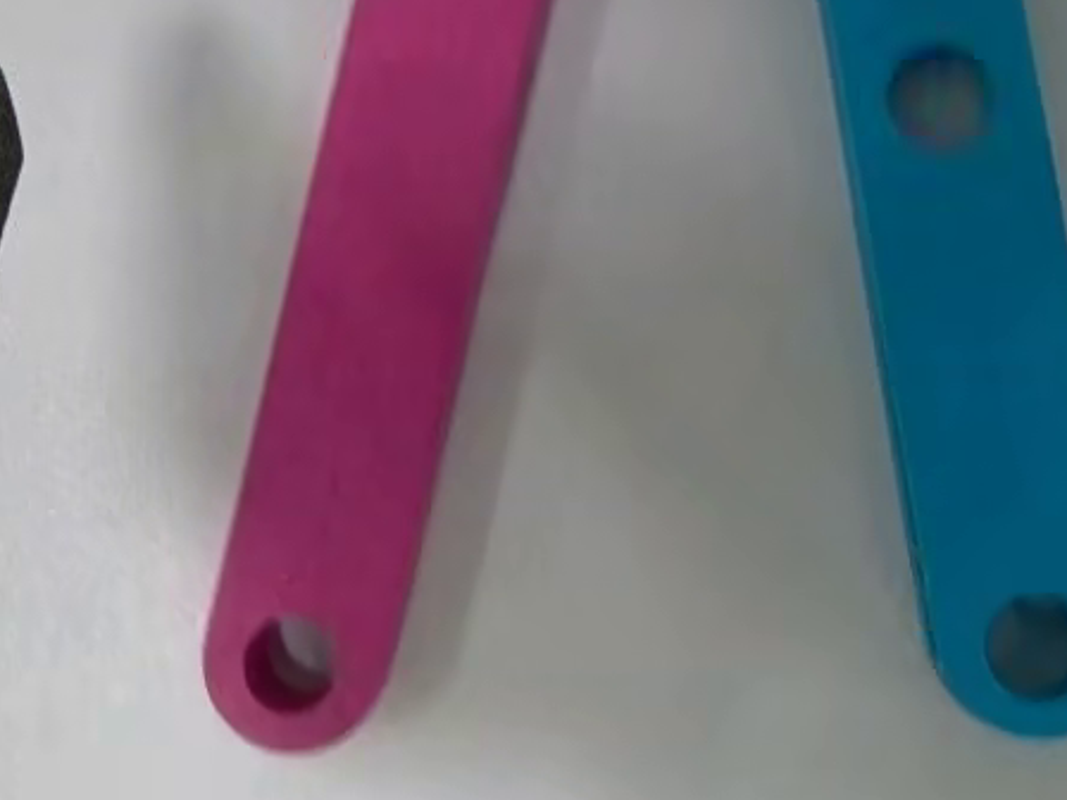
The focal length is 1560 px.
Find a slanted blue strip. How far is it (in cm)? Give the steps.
Position in the image: (991, 408)
Edges: (844, 135), (1038, 100)
Apparent size = √((1038 − 844)² + (135 − 100)²) = 197 px
Physical size ≈ 1.8 cm
Distance = focal length × physical size / apparent size = 1560 × 1.8 / 197 = 14.3 cm
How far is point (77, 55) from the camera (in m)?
0.16
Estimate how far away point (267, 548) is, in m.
0.15
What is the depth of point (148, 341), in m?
0.16
